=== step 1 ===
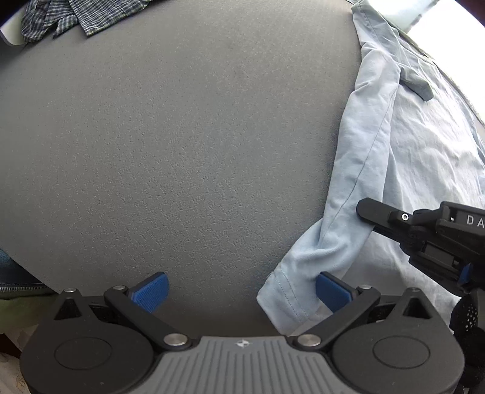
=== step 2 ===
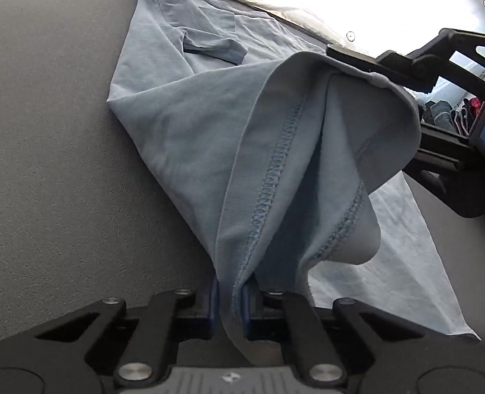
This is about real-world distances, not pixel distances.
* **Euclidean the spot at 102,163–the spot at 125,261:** 83 mm
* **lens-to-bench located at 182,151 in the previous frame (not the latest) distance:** 192 mm
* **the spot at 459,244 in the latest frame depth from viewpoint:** 487 mm
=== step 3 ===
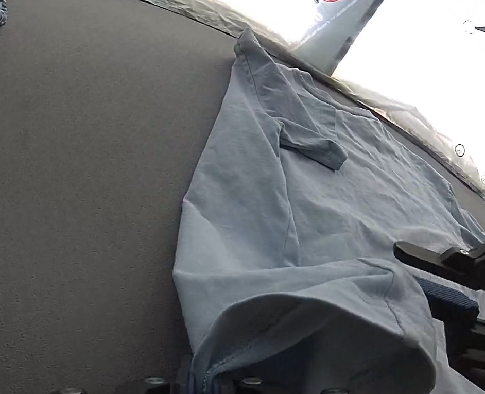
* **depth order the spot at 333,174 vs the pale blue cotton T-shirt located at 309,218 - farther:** the spot at 333,174
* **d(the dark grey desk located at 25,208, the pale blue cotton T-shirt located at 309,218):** 245 mm
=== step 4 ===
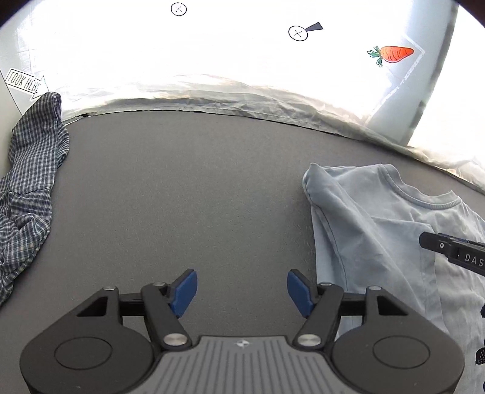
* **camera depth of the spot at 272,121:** 345 mm
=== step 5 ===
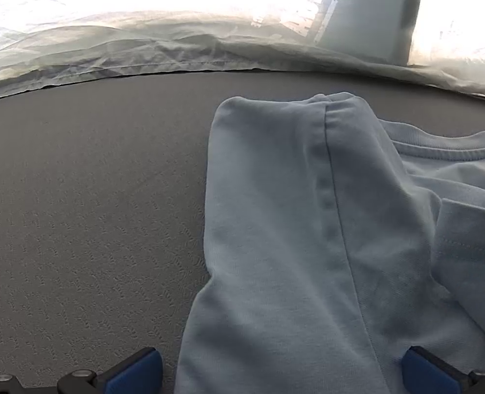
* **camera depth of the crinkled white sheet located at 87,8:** 342 mm
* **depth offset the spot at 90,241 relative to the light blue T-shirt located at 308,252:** 42 mm
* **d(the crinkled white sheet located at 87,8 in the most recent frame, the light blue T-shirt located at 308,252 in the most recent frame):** 364 mm
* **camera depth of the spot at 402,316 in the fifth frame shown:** 137 mm
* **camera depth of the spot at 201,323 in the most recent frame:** 141 mm
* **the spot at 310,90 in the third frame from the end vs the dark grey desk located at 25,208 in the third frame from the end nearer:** the dark grey desk located at 25,208 in the third frame from the end
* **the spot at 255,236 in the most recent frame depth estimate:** 163 mm
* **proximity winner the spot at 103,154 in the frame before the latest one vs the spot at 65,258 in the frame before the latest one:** the spot at 65,258 in the frame before the latest one
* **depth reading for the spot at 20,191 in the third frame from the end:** 245 mm
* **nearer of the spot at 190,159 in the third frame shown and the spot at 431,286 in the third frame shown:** the spot at 431,286 in the third frame shown
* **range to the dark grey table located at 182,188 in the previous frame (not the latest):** 260 mm
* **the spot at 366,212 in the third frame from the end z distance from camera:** 442 mm
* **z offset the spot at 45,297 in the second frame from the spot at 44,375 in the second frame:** 106 mm
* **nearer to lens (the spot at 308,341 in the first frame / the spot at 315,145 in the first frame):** the spot at 308,341 in the first frame
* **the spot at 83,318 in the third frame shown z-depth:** 203 mm
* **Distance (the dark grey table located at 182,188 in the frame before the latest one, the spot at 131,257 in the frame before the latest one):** 100 mm
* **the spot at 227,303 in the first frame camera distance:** 179 mm
